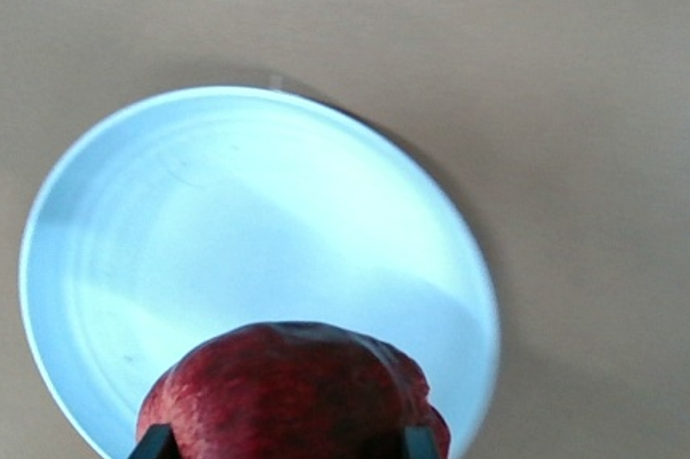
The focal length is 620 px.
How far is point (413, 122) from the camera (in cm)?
23.2
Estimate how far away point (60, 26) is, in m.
0.244
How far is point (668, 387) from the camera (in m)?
0.248
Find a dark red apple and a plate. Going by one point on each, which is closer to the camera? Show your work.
Dark red apple: pixel (288, 414), depth: about 14.3 cm
Plate: pixel (211, 212), depth: about 25.4 cm
Compare the depths: 14.3 < 25.4
Answer: dark red apple
